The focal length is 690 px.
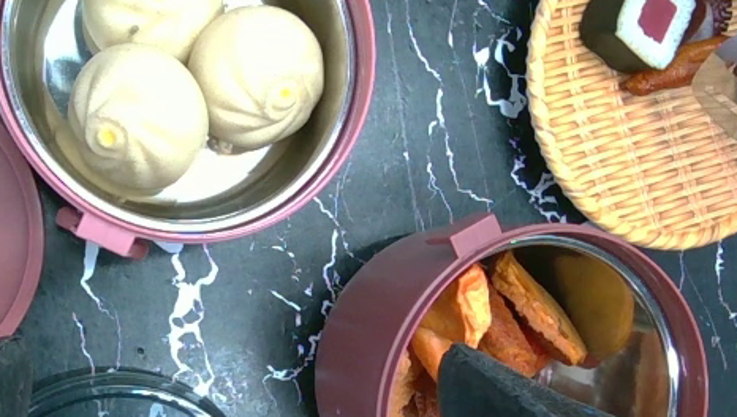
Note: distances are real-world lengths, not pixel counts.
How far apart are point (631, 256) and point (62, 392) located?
0.246 m

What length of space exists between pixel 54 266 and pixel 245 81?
0.390 ft

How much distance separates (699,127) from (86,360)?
347mm

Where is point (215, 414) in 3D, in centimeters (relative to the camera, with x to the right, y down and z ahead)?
(-7.2, 9.8, 31.2)

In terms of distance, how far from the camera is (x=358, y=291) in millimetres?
298

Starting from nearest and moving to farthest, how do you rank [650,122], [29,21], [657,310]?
[29,21], [657,310], [650,122]

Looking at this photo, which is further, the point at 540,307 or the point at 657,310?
the point at 540,307

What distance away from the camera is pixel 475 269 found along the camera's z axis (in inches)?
10.98

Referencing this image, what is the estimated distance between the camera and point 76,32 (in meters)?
0.280

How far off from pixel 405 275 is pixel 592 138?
15.9 centimetres

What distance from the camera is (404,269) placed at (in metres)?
0.281

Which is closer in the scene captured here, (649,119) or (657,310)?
(657,310)

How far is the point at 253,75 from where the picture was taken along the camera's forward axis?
270mm

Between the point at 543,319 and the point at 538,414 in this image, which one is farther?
the point at 543,319

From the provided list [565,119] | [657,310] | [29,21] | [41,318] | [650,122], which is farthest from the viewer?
[650,122]

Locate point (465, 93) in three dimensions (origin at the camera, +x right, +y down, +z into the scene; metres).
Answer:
(0.047, -0.057, 0.369)

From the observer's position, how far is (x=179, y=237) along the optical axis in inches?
9.66

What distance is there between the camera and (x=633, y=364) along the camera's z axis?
325 millimetres

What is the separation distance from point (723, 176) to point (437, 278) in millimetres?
231

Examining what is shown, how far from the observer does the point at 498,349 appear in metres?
0.313

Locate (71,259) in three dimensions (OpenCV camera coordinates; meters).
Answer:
(-0.132, 0.022, 0.289)

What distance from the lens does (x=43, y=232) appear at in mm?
274
